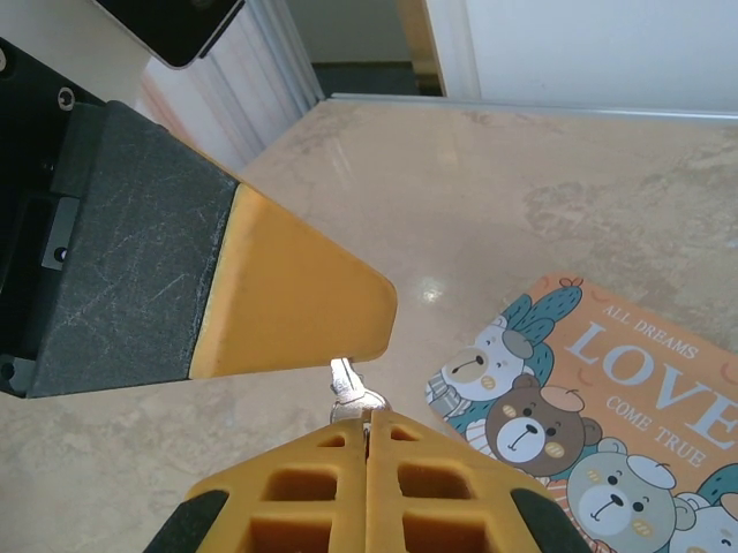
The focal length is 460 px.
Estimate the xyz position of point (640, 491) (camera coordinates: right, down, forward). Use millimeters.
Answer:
(125, 100, 206)

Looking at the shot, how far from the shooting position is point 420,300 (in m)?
0.422

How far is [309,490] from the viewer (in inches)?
2.90

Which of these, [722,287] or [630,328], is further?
[722,287]

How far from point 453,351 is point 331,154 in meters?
0.391

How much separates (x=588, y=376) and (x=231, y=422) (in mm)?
295

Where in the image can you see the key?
(345, 383)

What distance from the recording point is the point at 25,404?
1.675 ft

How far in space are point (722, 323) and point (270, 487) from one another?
0.362 m

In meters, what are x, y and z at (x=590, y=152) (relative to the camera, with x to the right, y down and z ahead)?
(0.239, -0.129, 0.479)

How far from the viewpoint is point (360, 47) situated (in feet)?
9.304

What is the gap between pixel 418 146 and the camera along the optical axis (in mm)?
598

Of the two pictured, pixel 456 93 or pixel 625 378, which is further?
pixel 456 93

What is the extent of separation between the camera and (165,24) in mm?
117

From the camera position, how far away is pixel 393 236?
494 mm

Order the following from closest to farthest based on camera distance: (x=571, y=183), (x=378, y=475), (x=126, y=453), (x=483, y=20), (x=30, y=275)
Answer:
(x=378, y=475) → (x=30, y=275) → (x=126, y=453) → (x=571, y=183) → (x=483, y=20)

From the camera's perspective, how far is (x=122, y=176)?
8.4 cm

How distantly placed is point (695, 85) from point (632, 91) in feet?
0.219
